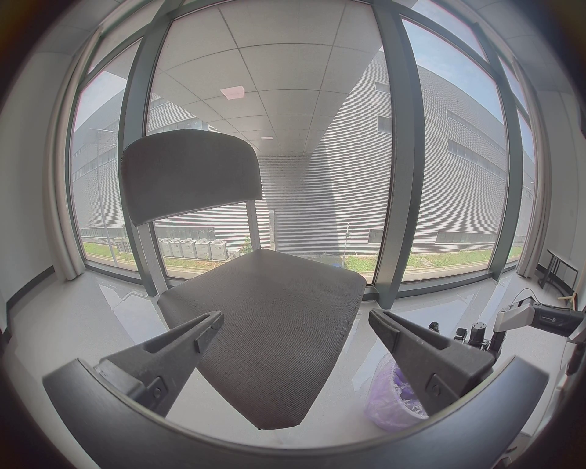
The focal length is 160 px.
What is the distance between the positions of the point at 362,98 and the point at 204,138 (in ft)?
2.454

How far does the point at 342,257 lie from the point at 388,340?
2.691 feet

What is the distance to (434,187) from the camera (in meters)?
0.713

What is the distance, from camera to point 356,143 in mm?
666

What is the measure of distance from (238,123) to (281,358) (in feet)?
2.864

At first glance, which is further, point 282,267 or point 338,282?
point 282,267

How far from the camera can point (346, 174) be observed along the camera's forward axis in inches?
28.20

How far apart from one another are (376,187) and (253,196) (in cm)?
60.7

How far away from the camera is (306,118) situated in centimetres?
63.0

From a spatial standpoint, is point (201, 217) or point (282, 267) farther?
point (201, 217)

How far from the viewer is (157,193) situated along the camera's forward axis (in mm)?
258

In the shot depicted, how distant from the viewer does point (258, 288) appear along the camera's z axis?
326 millimetres

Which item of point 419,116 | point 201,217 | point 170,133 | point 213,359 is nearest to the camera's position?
point 213,359

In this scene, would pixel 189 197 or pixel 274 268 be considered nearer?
pixel 189 197

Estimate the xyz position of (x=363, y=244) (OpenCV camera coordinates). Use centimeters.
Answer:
(38.6, 4.8, 82.8)

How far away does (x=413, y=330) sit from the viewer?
0.057m

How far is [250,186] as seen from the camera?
0.478 m

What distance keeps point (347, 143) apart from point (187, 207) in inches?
28.10

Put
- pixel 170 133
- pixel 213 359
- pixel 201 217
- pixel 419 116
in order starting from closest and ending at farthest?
pixel 213 359 → pixel 170 133 → pixel 419 116 → pixel 201 217

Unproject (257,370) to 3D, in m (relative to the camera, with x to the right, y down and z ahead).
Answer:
(-0.046, 0.170, 0.161)

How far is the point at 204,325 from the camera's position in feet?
0.240

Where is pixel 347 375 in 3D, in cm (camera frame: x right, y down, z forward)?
(20.8, 53.5, 46.6)

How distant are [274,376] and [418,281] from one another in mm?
1191
